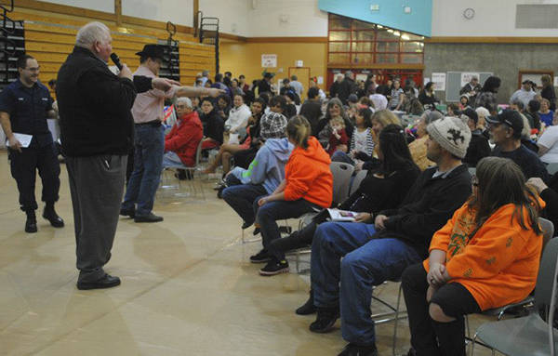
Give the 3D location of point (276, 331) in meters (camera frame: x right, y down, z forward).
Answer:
(-0.01, 0.95, 3.40)

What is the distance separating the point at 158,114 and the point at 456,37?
1670cm

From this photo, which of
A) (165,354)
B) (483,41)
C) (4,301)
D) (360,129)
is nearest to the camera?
(165,354)

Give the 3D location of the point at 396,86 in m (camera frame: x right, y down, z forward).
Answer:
(3.12, -2.42, 14.55)

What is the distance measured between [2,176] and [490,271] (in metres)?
8.05

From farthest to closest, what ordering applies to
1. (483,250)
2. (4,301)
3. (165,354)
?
(4,301) > (165,354) > (483,250)

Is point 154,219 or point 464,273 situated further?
point 154,219

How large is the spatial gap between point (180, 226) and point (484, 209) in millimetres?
3907

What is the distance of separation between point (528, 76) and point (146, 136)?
1756 centimetres

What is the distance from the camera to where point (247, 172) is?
5.02m

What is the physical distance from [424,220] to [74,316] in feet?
7.56

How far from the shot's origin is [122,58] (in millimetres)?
15250

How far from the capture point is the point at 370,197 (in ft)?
11.7

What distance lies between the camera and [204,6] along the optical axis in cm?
2008

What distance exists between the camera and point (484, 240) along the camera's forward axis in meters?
2.48

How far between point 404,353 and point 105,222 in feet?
7.36

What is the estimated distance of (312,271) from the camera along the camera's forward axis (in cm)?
339

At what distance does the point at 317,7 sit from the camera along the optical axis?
21.9 m

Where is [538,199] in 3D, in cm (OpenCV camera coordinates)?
(125, 10, 264)

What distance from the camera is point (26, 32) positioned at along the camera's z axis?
1243cm

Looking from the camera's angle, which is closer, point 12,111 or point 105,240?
point 105,240

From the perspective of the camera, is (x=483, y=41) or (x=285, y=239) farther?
(x=483, y=41)

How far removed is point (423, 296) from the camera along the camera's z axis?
2.71 m
